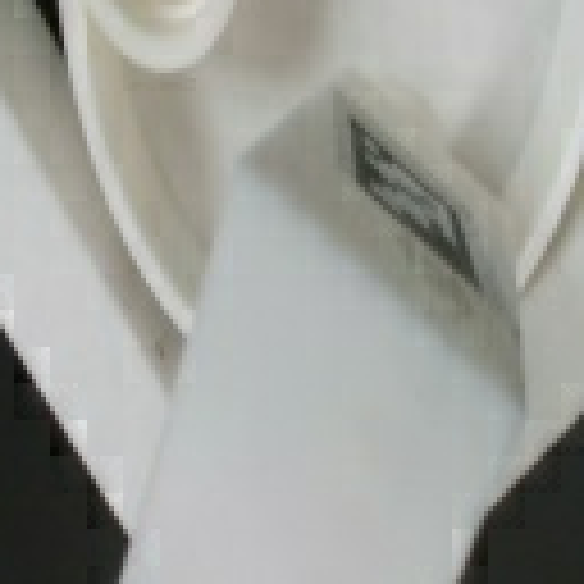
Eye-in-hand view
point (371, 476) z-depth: 7.7 cm.
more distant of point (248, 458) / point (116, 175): Point (116, 175).
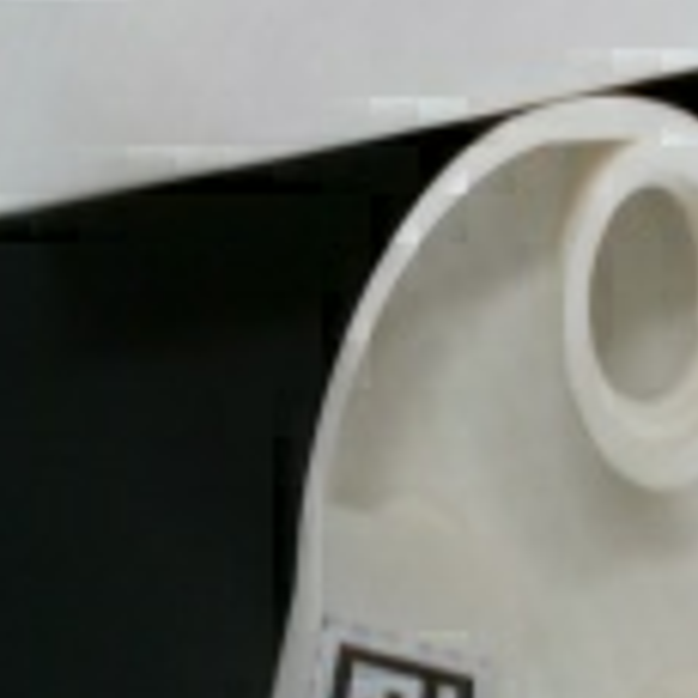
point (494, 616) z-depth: 14.8 cm.
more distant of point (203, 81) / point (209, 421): Point (209, 421).
